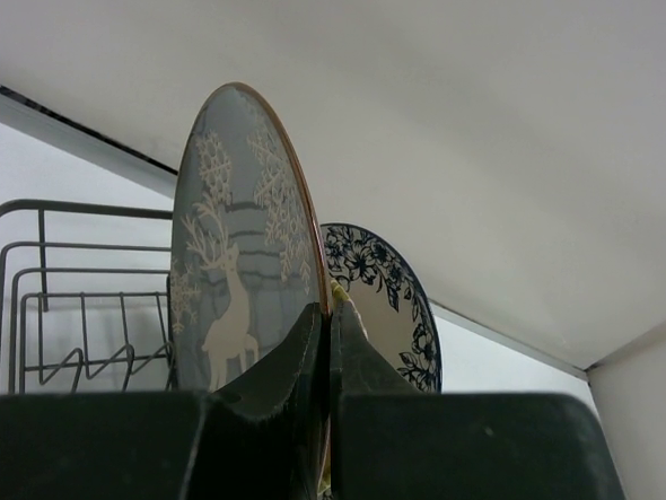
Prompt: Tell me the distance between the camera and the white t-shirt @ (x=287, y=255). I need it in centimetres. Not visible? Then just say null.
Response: null

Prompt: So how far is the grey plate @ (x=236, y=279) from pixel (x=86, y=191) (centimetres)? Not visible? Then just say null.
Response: about 33.2 centimeters

